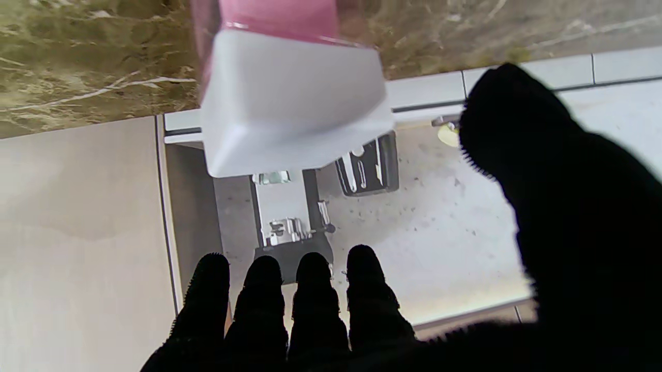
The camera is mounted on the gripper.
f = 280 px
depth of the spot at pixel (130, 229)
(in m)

About 0.387m.

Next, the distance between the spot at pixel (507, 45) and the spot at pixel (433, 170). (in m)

About 0.208m.

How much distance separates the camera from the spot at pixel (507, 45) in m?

About 0.347m.

